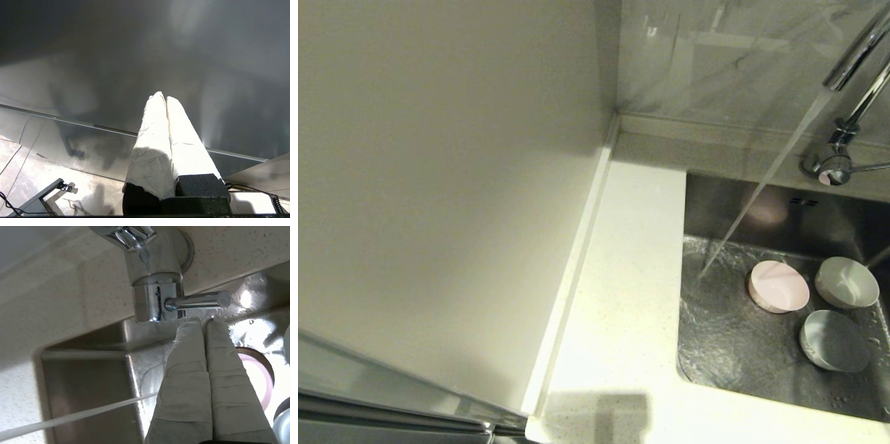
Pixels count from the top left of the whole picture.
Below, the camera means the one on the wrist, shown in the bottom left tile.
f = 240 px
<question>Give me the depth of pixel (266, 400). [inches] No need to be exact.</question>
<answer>16 in</answer>
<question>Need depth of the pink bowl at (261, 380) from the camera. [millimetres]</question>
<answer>400 mm</answer>
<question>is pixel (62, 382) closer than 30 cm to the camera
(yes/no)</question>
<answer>No</answer>
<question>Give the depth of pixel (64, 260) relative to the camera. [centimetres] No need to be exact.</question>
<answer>36 cm</answer>
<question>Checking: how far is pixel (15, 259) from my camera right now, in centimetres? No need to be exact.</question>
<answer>36 cm</answer>
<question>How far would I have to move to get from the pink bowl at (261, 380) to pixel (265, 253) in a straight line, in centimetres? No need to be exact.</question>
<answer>26 cm</answer>
